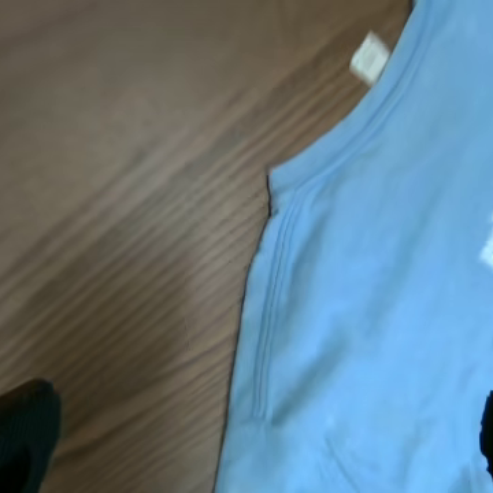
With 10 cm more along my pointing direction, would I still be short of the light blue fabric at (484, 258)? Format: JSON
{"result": true}
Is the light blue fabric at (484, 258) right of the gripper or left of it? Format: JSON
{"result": "right"}
